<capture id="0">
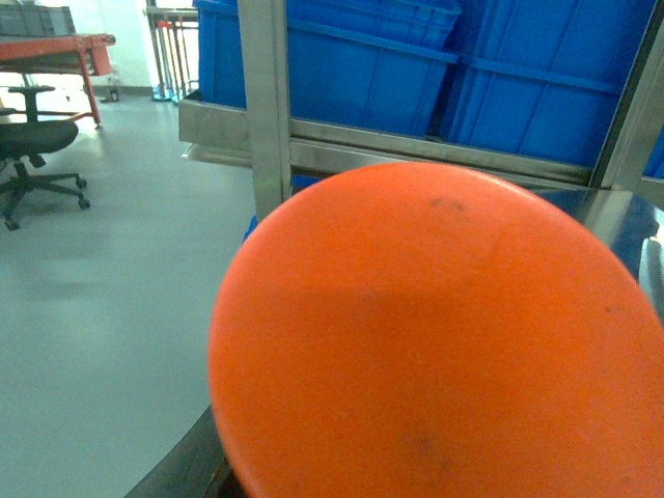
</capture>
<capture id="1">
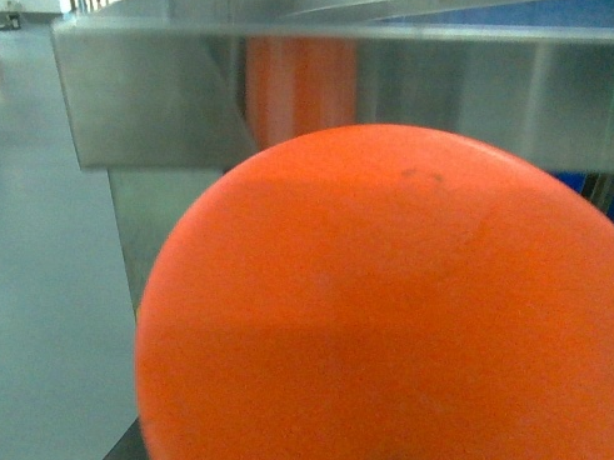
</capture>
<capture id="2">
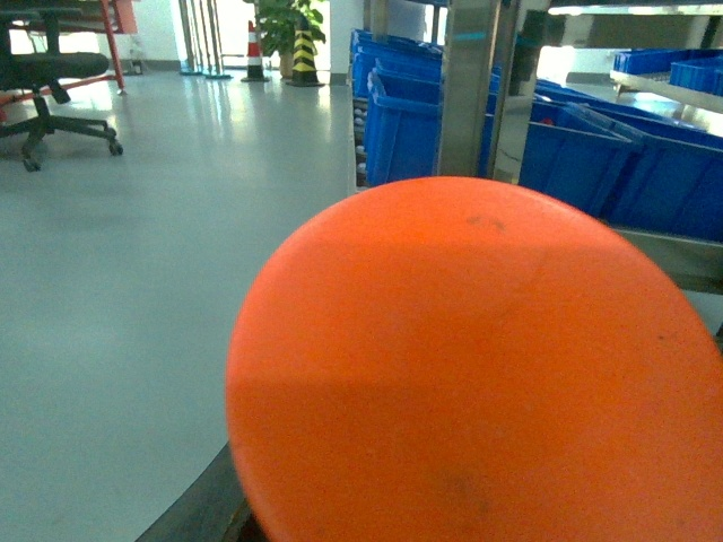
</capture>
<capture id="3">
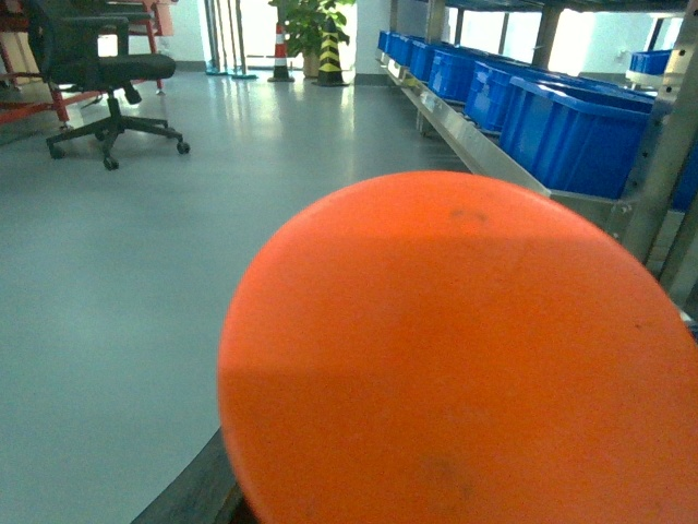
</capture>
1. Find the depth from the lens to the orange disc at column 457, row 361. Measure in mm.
63 mm
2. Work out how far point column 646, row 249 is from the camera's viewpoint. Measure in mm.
784 mm
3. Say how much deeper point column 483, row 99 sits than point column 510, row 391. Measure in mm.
1241 mm
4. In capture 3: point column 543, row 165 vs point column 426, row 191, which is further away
Point column 543, row 165
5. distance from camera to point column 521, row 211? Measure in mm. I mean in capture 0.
78 mm
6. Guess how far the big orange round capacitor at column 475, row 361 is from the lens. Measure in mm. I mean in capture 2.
65 mm
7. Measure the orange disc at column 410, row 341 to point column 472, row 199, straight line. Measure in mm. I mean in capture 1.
23 mm
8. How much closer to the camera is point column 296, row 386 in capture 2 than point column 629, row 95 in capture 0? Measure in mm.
620 mm
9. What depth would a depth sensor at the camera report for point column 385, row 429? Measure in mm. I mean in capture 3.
60 mm
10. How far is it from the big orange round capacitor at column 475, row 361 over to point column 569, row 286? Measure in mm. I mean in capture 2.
20 mm
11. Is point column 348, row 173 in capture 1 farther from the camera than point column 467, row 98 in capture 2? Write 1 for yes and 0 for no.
0
